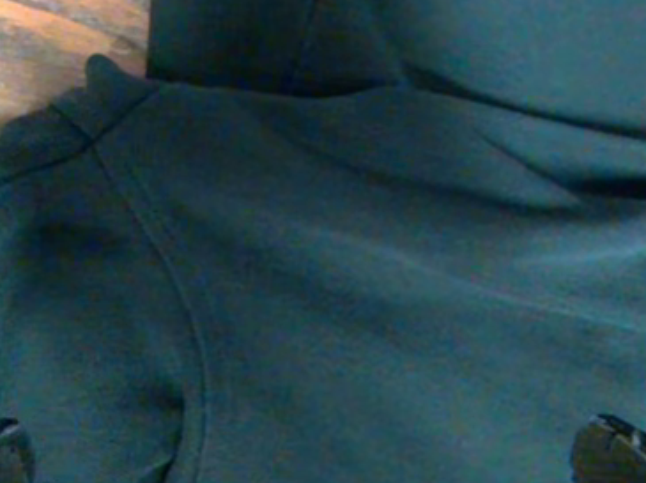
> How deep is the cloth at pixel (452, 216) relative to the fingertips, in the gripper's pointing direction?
0.11 m
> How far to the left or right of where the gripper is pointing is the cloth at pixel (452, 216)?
right: 0.05 m
